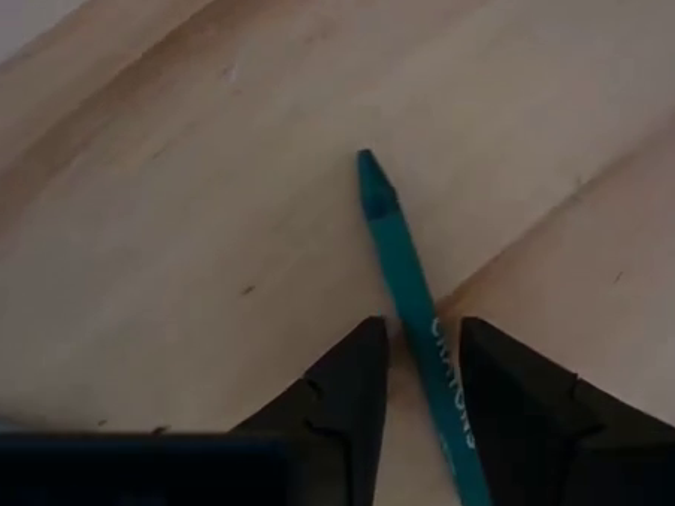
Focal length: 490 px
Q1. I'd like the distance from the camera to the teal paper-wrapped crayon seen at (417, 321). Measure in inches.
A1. about 4.1 in

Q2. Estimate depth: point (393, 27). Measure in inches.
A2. about 3.9 in

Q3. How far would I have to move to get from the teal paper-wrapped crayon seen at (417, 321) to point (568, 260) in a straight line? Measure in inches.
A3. about 1.5 in

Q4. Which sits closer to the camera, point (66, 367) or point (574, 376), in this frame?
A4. point (574, 376)

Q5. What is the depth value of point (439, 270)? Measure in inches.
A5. about 4.2 in

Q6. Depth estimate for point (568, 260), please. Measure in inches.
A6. about 4.3 in

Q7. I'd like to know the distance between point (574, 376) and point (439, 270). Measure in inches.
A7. about 1.6 in

